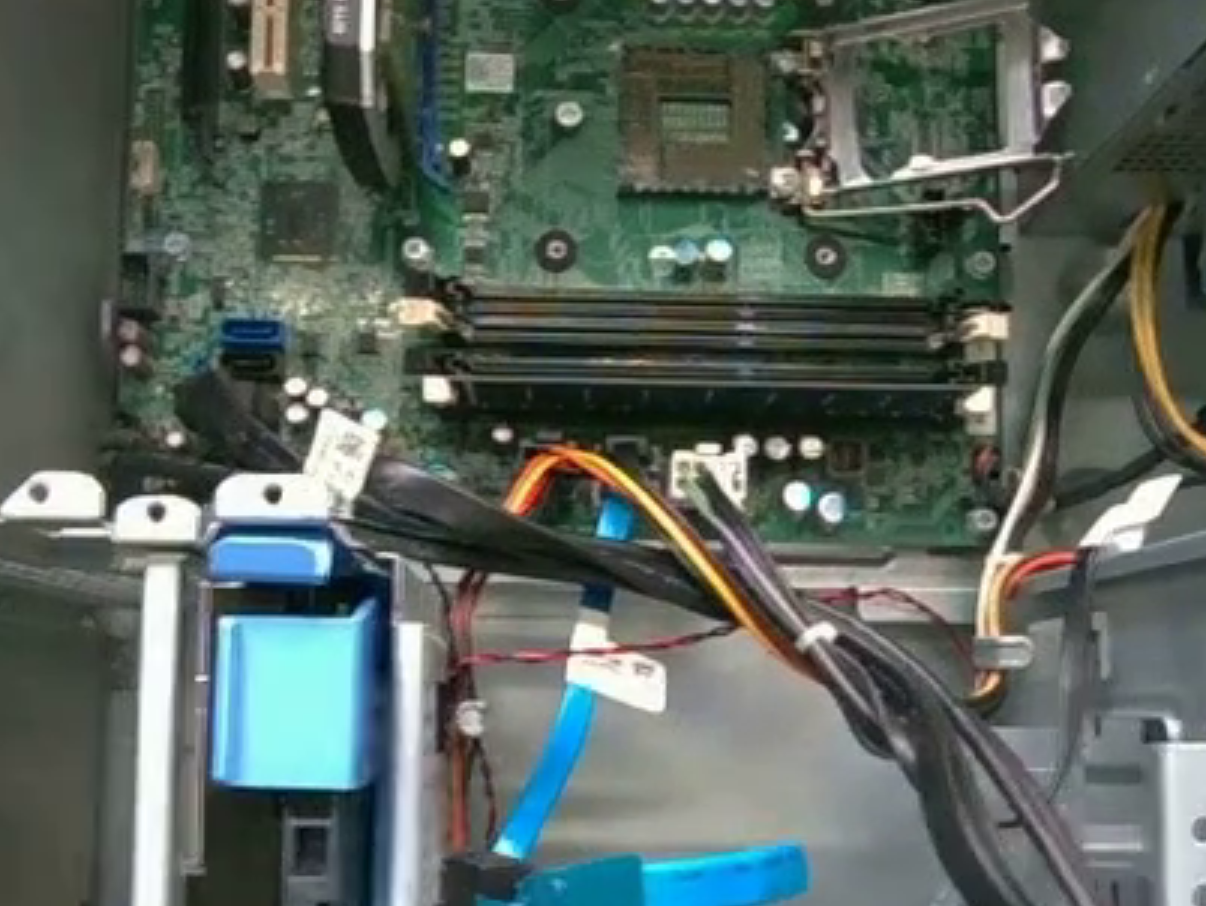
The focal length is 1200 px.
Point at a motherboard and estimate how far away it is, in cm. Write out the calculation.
Position in the image: (718, 163)
Opposite edges: (127, 223), (991, 223)
Span in the image = 991 - 127 = 864 px
Physical span: about 23.9 cm
Depth = focal length * physical span / span in the image = 1200 * 23.9 / 864 = 33.2 cm
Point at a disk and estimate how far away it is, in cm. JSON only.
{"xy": [286, 703], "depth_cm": 18.0}
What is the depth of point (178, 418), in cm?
29.9
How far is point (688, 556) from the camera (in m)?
0.271
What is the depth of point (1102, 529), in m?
0.262
